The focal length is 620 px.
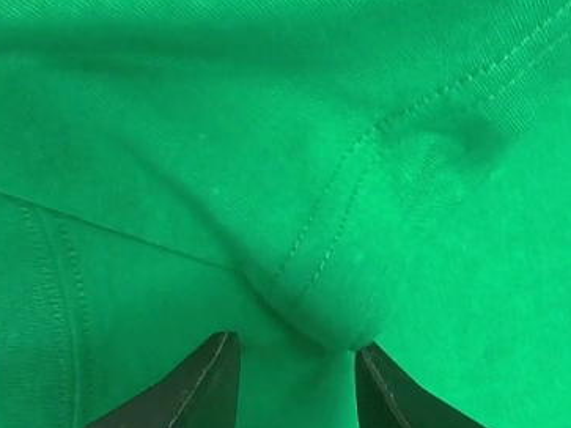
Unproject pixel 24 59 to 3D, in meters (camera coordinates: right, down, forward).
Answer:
(-0.052, -0.031, 0.128)

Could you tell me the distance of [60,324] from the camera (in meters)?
0.14

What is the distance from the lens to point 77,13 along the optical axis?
0.12 metres

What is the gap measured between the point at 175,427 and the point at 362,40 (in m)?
0.08

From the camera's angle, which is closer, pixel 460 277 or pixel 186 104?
pixel 186 104

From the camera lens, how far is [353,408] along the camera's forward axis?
0.16m

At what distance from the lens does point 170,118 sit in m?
0.13

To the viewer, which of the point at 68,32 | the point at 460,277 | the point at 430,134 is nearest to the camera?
the point at 68,32

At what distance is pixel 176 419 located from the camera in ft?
0.30

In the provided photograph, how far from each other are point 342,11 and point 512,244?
0.08m

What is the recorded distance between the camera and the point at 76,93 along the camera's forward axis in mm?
133

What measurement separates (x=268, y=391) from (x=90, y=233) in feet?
0.20

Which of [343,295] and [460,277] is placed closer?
[343,295]

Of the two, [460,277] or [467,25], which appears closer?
[467,25]

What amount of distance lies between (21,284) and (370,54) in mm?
92

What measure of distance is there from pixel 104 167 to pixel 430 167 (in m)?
0.07

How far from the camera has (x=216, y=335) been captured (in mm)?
142

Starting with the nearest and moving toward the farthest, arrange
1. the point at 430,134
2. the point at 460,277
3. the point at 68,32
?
1. the point at 68,32
2. the point at 430,134
3. the point at 460,277

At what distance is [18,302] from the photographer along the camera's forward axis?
141 millimetres

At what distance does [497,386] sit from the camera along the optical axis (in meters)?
0.17

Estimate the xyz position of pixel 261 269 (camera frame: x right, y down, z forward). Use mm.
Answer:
(-5, 13, 139)

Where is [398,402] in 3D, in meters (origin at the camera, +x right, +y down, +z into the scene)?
(0.018, 0.030, 0.096)
